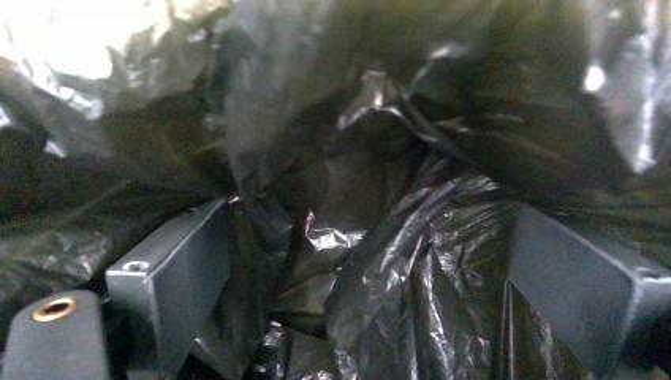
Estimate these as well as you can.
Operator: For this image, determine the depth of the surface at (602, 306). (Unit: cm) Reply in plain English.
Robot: Roughly 6.6 centimeters.
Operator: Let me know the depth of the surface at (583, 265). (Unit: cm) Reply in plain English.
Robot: The surface at (583, 265) sits about 7.1 centimeters away.
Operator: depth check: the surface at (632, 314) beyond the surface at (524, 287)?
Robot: no
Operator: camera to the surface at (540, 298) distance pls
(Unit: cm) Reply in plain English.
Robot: 8.4 centimeters or so.
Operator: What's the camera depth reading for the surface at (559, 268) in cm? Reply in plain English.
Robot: Estimated at 7.8 centimeters.
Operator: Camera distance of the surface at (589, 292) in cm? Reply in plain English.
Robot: Roughly 6.9 centimeters from the viewpoint.
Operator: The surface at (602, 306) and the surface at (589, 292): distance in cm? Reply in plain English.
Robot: ~0.3 centimeters
